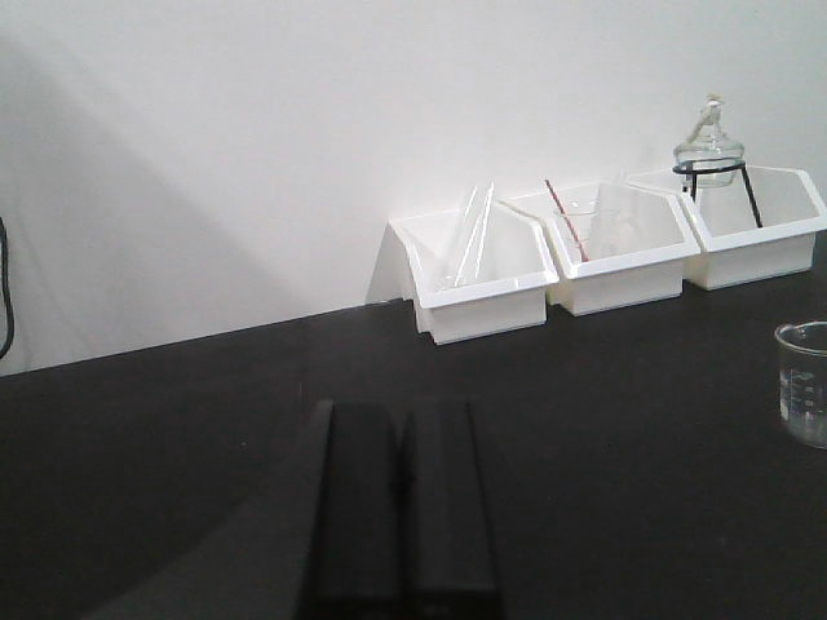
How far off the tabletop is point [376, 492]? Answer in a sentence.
Its height is 21.6cm.
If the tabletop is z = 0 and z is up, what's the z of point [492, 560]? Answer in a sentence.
Its height is 21.4cm.
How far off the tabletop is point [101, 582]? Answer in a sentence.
Its height is 0.0cm.
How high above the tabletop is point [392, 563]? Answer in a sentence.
It's 21.5cm up.
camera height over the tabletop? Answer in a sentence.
The camera is at 26.8cm.
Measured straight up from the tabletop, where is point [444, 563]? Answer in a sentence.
It's 21.5cm up.
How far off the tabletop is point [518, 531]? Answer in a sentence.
It's 21.2cm up.
